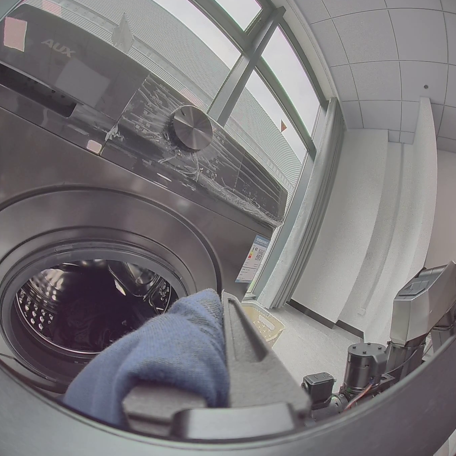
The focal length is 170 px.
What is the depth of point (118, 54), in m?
0.144
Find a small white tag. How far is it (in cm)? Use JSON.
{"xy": [254, 259], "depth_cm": 36.7}
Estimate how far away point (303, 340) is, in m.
1.208
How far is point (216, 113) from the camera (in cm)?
101.6
